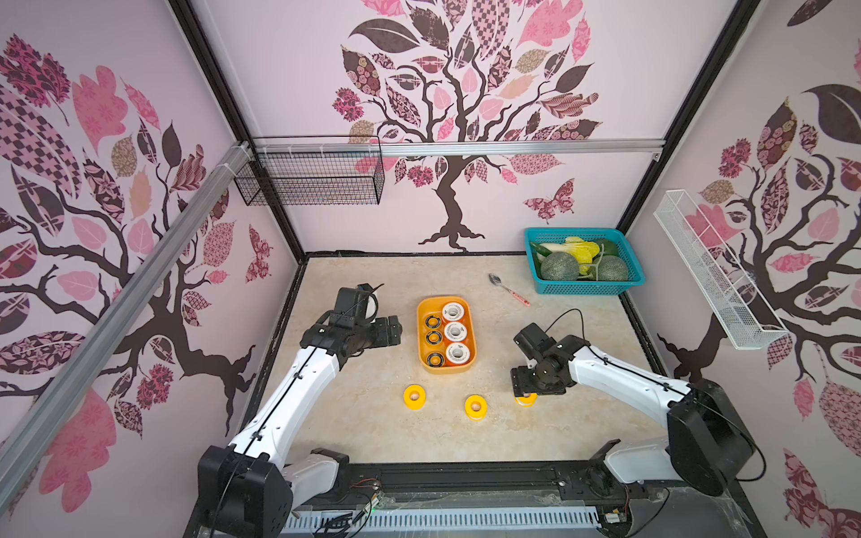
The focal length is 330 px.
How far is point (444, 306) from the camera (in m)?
1.02
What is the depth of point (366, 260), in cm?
123.6
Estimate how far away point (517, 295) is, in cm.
110.4
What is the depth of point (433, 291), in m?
1.13
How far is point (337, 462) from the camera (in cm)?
64.5
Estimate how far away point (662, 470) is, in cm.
52.3
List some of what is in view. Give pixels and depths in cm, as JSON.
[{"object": "black yellow tape roll", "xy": [437, 359], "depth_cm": 94.6}, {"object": "black yellow tape roll", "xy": [433, 338], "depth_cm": 100.2}, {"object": "orange tape roll", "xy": [456, 353], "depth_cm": 92.9}, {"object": "yellow toy corn", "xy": [584, 252], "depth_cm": 110.9}, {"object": "teal plastic basket", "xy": [563, 260], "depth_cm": 102.7}, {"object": "yellow tape roll", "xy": [480, 414], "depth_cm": 84.8}]
